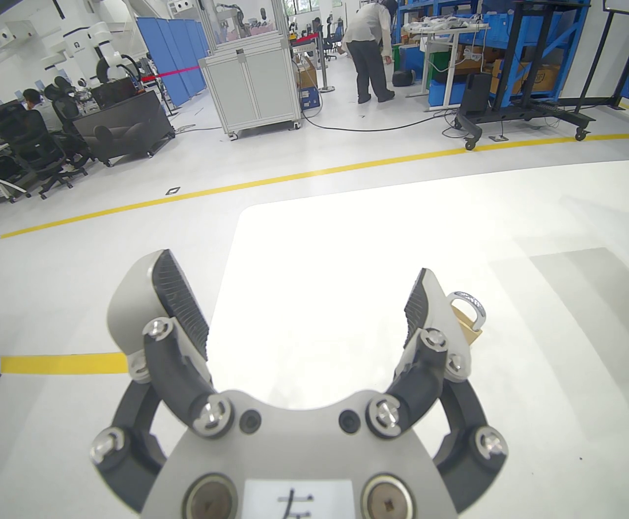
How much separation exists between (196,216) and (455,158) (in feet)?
6.717

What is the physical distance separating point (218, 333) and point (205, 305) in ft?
3.349

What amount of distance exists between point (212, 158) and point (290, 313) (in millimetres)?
2832

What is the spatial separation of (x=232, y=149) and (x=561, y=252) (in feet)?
9.734

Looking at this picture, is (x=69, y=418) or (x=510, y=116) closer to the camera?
(x=69, y=418)

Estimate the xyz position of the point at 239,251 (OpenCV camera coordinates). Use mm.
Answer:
(-110, -13, 386)

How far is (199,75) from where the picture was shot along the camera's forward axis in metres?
6.163

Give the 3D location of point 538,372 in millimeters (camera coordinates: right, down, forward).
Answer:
(222, 108, 207)

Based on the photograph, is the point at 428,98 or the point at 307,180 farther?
the point at 428,98

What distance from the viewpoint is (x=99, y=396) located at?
94.1cm

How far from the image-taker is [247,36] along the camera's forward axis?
7.922ft

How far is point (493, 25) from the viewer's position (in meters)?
1.891

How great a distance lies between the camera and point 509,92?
1957 mm

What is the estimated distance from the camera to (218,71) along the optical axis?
241.5cm

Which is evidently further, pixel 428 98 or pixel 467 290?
pixel 428 98

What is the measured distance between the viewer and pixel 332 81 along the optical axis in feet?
14.504

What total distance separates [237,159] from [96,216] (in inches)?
57.76

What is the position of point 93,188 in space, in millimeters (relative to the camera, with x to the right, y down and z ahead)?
(-2591, -862, 2717)

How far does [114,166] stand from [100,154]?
0.217m

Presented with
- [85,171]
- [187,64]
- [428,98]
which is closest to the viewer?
[428,98]

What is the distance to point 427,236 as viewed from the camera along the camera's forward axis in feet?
1.130

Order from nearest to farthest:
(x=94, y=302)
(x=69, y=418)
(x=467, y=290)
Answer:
(x=467, y=290), (x=69, y=418), (x=94, y=302)

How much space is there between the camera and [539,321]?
0.237 meters
